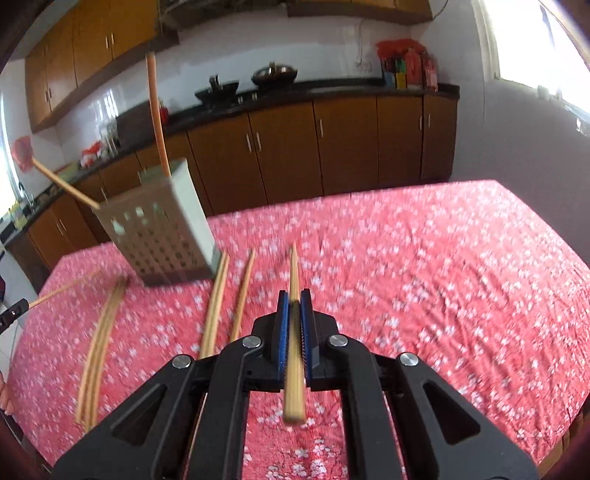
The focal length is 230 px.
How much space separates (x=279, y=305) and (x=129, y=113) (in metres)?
2.121

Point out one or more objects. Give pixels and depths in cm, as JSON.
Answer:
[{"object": "perforated holder", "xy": [161, 236], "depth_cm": 23.2}, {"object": "worktop", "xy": [460, 258], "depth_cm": 24.2}]

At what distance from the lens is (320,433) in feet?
0.419

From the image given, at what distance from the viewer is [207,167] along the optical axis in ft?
4.191

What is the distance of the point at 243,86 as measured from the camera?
1.448 metres

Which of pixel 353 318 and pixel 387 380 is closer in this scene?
pixel 387 380

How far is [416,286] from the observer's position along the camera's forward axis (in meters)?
0.225

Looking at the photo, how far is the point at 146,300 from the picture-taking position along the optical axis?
262 millimetres

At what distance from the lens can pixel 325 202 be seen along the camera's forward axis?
389mm

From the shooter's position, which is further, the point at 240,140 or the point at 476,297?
the point at 240,140

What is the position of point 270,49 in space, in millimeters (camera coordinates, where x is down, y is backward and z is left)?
(-1471, -1296, 182)

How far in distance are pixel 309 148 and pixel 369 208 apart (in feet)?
3.534

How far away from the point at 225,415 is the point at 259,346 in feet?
0.106

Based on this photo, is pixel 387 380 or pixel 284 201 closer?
pixel 387 380

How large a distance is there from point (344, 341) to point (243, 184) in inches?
55.51

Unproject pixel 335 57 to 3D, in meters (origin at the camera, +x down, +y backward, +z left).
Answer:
(-1.482, -1.386, -0.334)

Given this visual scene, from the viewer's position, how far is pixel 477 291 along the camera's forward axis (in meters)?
0.197

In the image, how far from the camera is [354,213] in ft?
1.160
